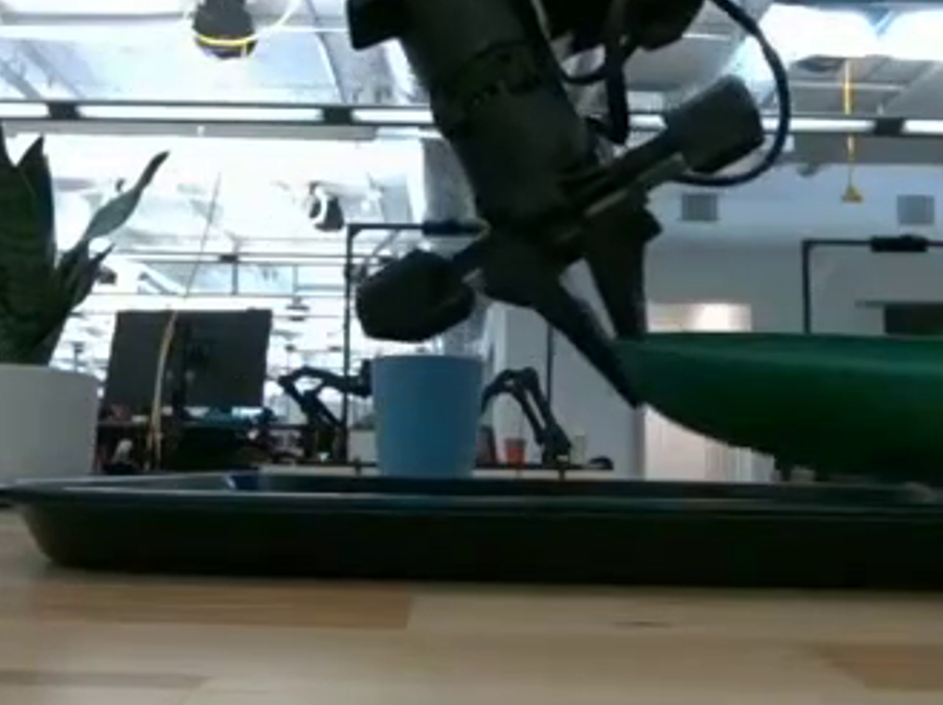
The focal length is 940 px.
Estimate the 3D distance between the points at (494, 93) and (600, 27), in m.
0.07
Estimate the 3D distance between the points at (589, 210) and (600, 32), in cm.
8.9
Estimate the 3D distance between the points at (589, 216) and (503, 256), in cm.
3.9
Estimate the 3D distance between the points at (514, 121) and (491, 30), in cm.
4.2
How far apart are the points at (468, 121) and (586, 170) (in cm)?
5.3
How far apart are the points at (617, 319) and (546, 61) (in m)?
0.12
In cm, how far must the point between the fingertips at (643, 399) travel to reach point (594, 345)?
3.2
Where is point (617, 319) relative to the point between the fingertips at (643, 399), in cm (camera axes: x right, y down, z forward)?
-1.3, -3.3, -1.3
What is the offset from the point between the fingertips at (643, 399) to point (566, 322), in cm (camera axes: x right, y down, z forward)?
-3.3, -3.2, -0.9
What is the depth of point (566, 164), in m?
0.37
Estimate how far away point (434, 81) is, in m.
0.40
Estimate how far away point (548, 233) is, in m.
0.40
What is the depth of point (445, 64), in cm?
39.5
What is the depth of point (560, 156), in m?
0.37
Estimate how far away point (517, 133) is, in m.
0.38
